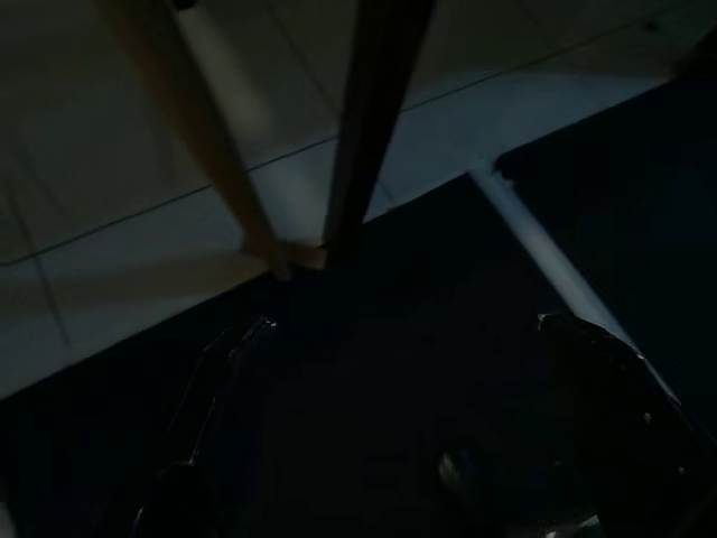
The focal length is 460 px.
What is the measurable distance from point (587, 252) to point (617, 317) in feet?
0.432

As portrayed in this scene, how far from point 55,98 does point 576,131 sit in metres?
1.059

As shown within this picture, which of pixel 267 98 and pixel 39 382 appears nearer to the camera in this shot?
pixel 39 382

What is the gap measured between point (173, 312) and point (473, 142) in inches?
25.80

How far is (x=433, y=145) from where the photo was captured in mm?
912

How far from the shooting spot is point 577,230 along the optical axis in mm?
877

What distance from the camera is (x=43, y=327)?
2.263 feet

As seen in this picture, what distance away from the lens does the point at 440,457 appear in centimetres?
69.1

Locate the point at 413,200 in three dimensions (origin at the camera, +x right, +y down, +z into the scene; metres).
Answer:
(0.097, -0.125, 0.860)

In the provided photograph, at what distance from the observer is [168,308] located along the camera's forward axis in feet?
2.400

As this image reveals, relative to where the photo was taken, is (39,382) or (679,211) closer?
(39,382)

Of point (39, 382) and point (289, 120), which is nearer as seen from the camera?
point (39, 382)

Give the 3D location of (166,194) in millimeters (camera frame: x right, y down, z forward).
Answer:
(-354, -129, 813)

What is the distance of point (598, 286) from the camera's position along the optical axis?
83.6cm

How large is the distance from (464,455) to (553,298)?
0.323m

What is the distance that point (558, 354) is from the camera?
10.1cm

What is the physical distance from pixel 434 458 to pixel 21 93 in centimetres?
100.0

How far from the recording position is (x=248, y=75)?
36.43 inches

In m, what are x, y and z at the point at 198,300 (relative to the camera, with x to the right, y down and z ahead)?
(-0.270, 0.057, 0.744)

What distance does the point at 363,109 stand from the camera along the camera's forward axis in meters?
0.475

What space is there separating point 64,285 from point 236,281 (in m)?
0.272
